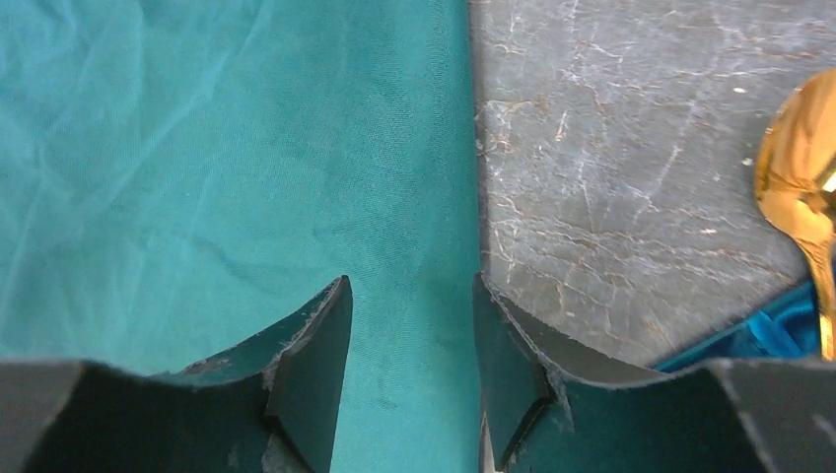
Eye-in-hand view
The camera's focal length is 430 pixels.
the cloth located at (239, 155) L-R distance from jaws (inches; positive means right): -4
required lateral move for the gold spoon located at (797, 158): right
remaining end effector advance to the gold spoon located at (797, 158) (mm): 22
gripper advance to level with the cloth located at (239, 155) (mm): 91
